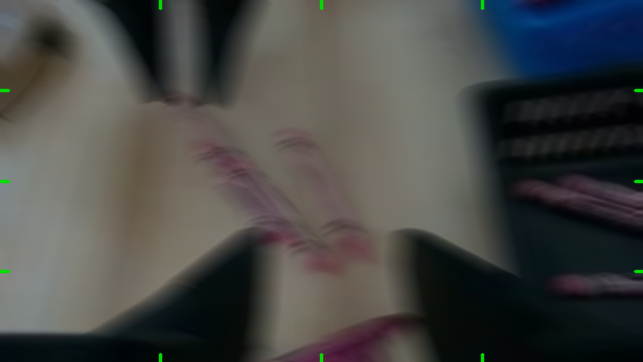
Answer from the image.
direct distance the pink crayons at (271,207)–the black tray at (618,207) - 16.4 cm
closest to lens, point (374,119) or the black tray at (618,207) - the black tray at (618,207)
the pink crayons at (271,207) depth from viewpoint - 23.9 cm
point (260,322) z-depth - 9.6 cm
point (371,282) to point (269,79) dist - 15.5 cm
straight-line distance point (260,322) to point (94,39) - 36.4 cm
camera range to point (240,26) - 23.3 cm
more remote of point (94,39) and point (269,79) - point (94,39)
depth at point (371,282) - 21.4 cm
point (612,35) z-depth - 20.6 cm
